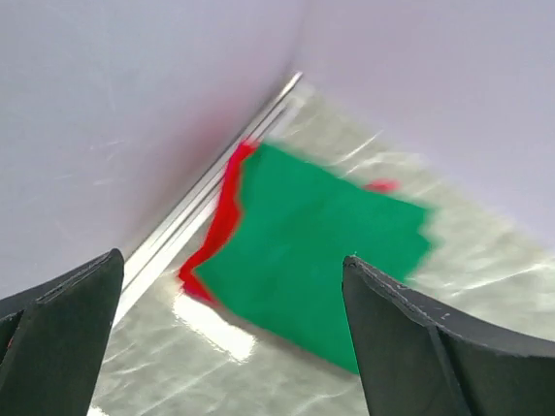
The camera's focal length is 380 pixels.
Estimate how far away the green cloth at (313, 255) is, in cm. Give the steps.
Actual size ≈ 18.7 cm
Edge pixels: (279, 334), (347, 181)
Size in the image = √((347 - 279)² + (334 - 181)²) = 167 px
Distance = focal length × actual size / size in the image = 380 × 18.7 / 167 = 42.6 cm
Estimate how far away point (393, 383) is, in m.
0.096
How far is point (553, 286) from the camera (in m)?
0.518
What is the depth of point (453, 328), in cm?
7.7
